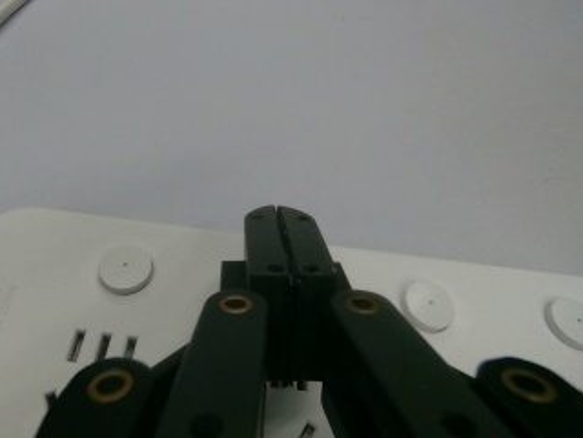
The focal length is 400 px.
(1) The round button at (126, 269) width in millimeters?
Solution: 14 mm.
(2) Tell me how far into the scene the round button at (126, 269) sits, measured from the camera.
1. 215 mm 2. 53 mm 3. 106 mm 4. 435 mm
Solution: 3
